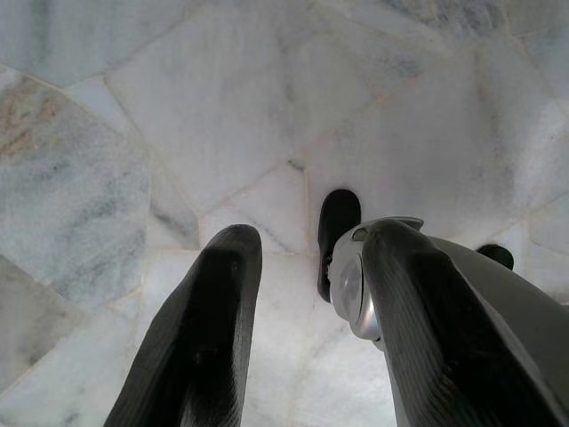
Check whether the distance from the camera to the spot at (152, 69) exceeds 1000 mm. No.
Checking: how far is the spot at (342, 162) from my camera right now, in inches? 25.2 in.
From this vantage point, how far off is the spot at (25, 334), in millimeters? 689 mm.
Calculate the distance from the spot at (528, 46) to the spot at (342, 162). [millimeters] 379 mm.
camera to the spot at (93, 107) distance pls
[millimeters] 660 mm.
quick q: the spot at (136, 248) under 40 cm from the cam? No.
